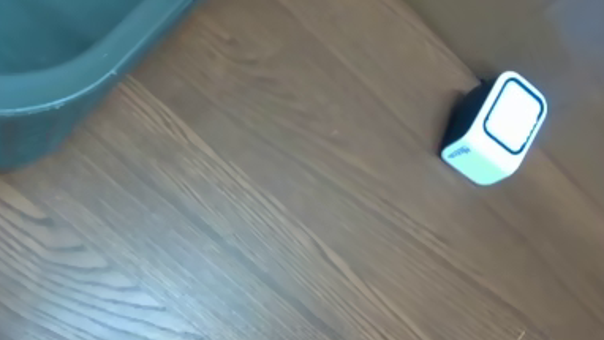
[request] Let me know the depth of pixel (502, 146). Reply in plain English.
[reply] In camera coordinates, pixel (502, 146) has a depth of 0.667 meters.
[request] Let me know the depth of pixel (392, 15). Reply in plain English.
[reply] In camera coordinates, pixel (392, 15) has a depth of 0.729 meters.
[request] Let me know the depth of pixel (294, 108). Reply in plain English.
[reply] In camera coordinates, pixel (294, 108) has a depth of 0.610 meters.
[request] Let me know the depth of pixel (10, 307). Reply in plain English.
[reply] In camera coordinates, pixel (10, 307) has a depth of 0.415 meters.
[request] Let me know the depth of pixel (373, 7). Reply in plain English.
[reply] In camera coordinates, pixel (373, 7) has a depth of 0.716 meters.
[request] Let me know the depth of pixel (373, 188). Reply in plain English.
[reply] In camera coordinates, pixel (373, 188) has a depth of 0.634 meters.
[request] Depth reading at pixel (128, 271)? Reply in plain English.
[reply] The depth of pixel (128, 271) is 0.469 meters.
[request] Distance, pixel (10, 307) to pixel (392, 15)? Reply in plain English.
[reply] Pixel (10, 307) and pixel (392, 15) are 0.587 meters apart.
